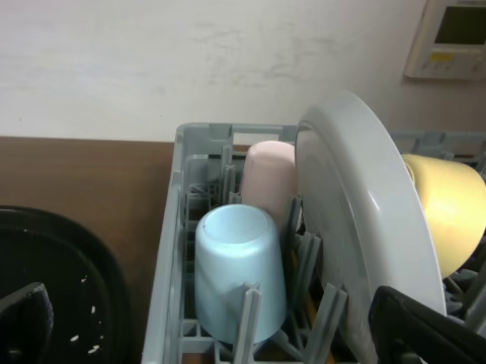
Work out how far the light-blue cup at (236, 236) is from the camera's viewpoint. 21.6 centimetres
Shift needed to aim at the pale round plate at (362, 208), excluding any forward motion? 6.8 centimetres to the right, 0.1 centimetres up
In order to align with the light-blue cup at (236, 236), should the arm translate left or right? right
If the gripper moves 4 centimetres in the direction it points, is it still short of the pale round plate at (362, 208), or not? yes
